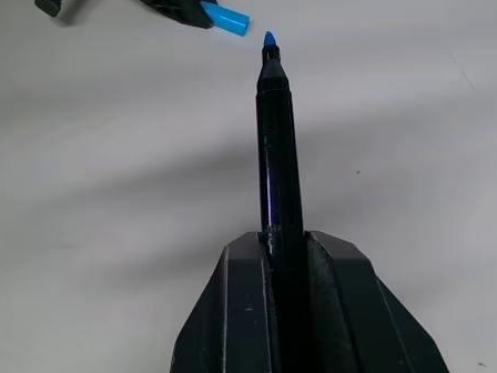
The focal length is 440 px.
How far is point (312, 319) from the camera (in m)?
0.08
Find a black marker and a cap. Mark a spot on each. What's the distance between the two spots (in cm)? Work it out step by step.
Black marker: at (277, 142), depth ~ 10.5 cm
Cap: at (225, 17), depth ~ 27.6 cm
Offset across the image ~ 10.8 cm
Depth offset = 27.6 - 10.5 = 17.1 cm
Total distance = sqrt(offset across the image**2 + depth offset**2) = sqrt(10.8**2 + 17.1**2) = 20.2 cm
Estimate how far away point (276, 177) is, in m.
0.10
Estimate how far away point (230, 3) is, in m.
0.30
